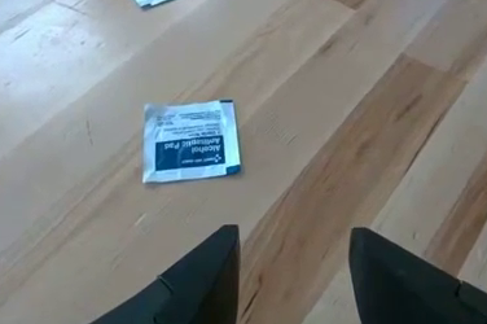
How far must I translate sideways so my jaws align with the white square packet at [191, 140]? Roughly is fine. Left: 50 millimeters.
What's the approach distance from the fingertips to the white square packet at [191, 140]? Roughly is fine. Approximately 128 millimeters.
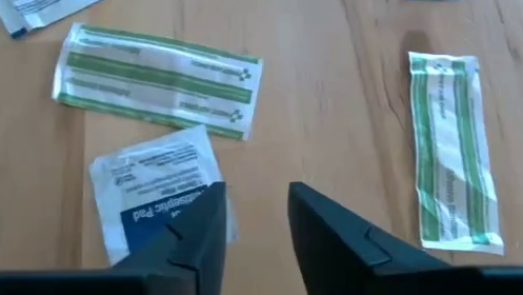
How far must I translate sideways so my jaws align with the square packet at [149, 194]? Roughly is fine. Left: 44 millimeters.
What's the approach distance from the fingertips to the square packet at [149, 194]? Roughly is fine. Approximately 29 millimeters.
